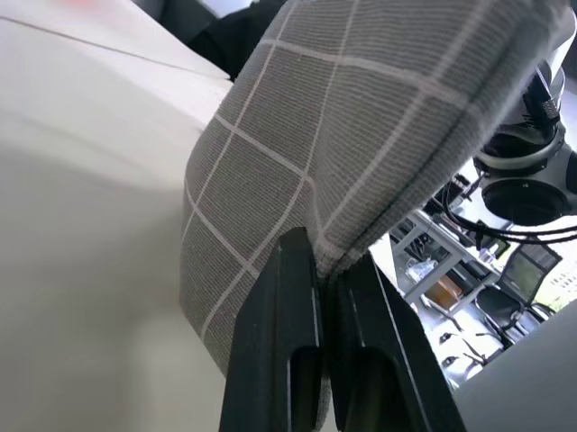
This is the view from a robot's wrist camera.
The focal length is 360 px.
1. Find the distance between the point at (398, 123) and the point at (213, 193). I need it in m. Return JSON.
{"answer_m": 0.085}
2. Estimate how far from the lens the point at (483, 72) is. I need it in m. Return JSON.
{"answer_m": 0.061}
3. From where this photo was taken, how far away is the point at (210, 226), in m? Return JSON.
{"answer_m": 0.131}
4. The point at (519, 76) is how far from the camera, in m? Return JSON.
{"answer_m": 0.062}
